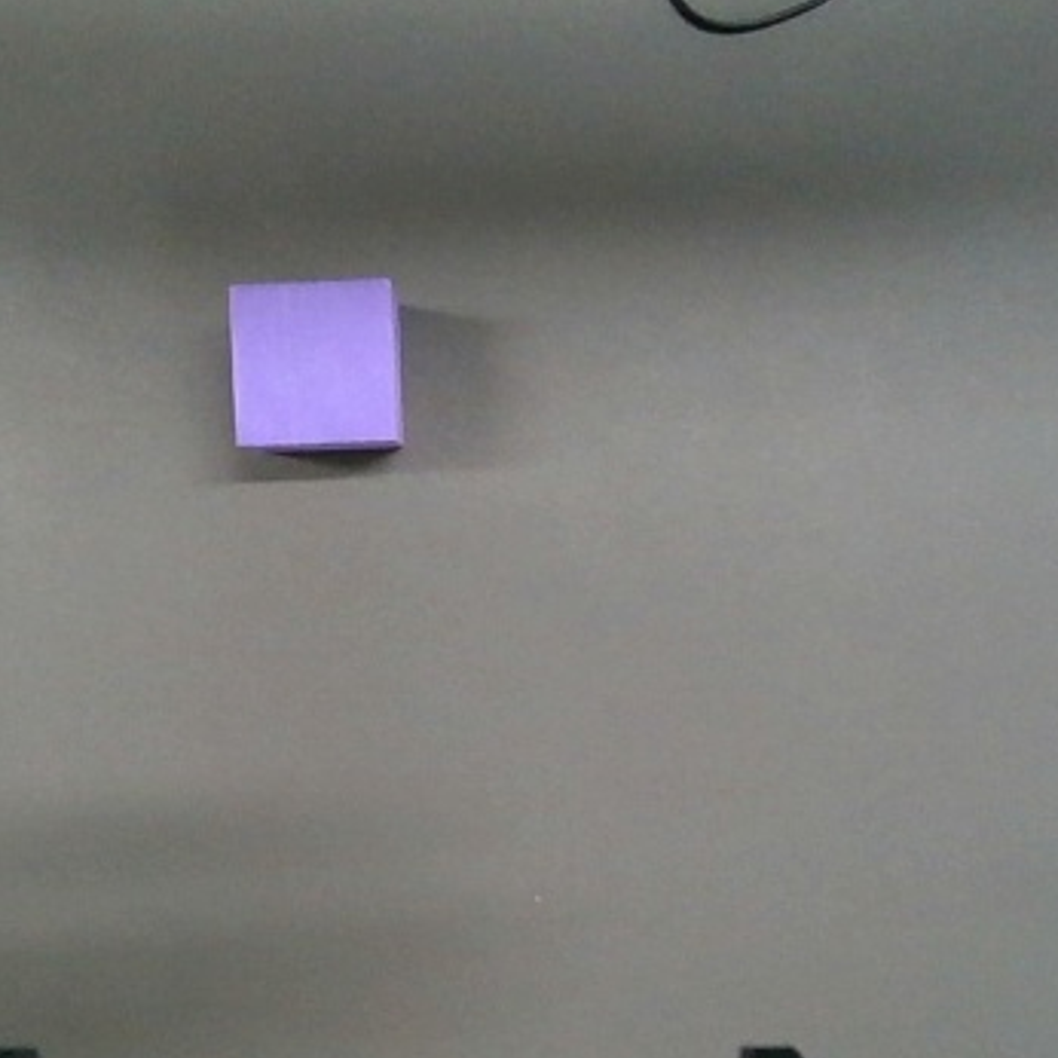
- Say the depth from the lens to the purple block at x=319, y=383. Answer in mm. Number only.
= 443
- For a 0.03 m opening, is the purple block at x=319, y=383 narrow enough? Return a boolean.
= False
